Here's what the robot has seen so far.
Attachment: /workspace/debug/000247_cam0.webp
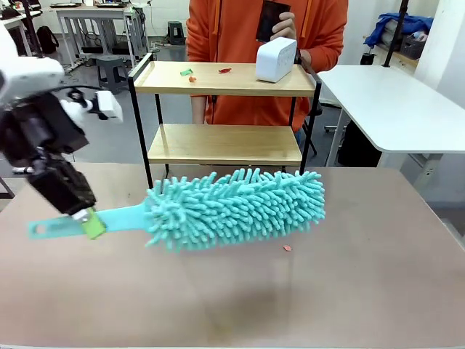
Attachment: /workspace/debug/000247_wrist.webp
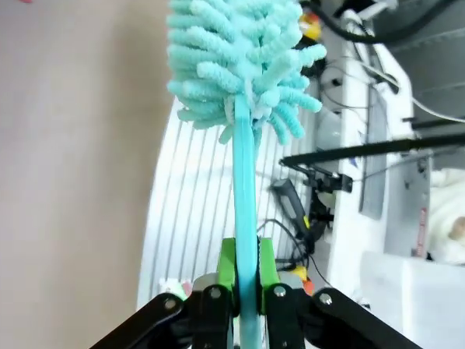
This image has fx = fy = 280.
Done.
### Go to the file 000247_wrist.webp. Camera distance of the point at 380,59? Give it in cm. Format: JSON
{"value_cm": 93.2}

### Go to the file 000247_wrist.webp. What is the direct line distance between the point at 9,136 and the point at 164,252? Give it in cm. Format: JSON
{"value_cm": 36.3}

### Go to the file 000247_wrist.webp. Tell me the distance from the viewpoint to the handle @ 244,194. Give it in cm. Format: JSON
{"value_cm": 12.4}

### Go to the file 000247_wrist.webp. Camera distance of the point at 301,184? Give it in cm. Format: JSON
{"value_cm": 76.1}

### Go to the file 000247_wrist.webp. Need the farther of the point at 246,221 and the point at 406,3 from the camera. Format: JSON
{"value": "point at 406,3"}

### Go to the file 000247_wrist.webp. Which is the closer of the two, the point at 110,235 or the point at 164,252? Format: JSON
{"value": "point at 110,235"}

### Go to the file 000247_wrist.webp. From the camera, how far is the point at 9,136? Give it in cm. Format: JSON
{"value_cm": 27.8}

